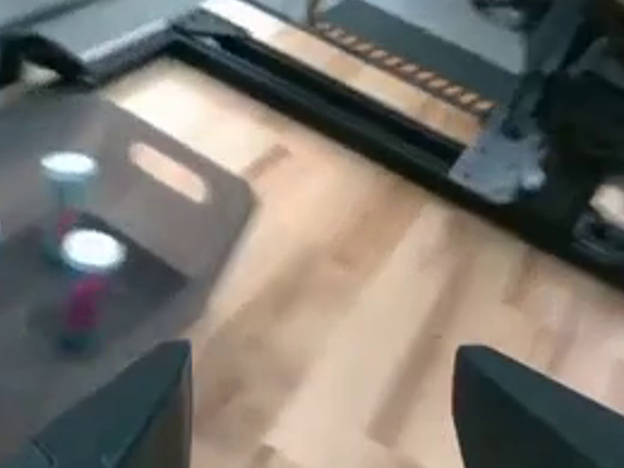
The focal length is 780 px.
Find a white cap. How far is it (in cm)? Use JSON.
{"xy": [92, 248], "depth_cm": 40.1}
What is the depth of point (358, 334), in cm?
50.8
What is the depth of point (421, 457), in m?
0.443
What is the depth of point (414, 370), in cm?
49.6
